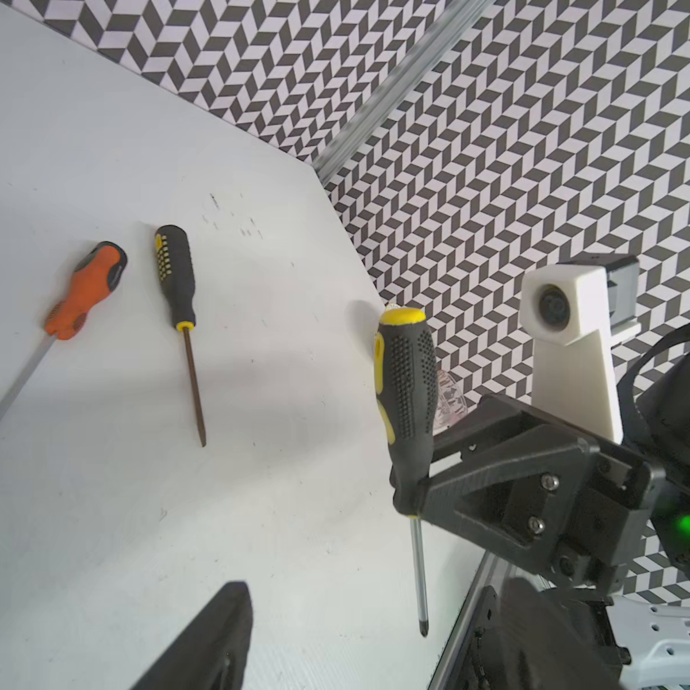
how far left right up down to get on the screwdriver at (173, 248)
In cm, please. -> 16.1 cm left / 2.2 cm up
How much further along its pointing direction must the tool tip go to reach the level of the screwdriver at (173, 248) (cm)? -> 28.9 cm
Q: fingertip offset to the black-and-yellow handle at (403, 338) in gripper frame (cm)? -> 1.9 cm right / 2.9 cm up / 7.8 cm forward
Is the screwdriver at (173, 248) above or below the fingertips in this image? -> above
